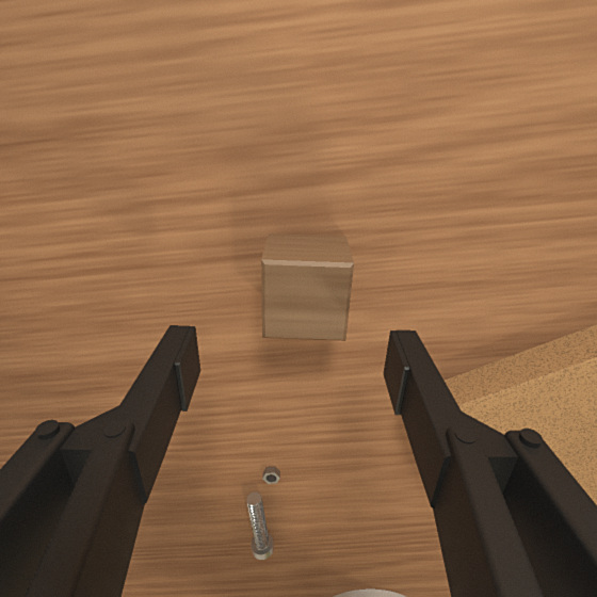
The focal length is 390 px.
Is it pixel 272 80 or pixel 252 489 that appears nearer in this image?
pixel 272 80

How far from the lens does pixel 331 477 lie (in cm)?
25.0

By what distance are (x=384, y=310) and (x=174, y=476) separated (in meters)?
0.173

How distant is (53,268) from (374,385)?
0.567ft

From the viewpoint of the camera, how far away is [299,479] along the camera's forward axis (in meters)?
0.251

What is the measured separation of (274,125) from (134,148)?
0.059 metres

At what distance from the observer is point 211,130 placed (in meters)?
0.159

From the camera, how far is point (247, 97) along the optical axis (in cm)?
15.3

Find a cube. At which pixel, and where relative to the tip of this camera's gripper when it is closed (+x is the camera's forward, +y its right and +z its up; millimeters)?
(306, 287), offset (14, 5, 23)

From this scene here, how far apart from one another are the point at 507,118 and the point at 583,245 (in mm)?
70

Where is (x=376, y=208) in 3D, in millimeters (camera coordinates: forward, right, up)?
(172, 34, 39)

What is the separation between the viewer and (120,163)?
0.541 ft

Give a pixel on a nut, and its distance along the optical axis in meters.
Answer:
(271, 478), 0.248 meters

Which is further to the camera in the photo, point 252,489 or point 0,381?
point 252,489

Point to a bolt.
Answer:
(258,522)

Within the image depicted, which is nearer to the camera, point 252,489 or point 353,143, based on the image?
point 353,143

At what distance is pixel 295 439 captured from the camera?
235 millimetres

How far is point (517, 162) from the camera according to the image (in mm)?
162

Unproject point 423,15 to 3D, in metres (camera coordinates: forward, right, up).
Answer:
(0.140, 0.045, 0.101)

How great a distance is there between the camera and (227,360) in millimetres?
210
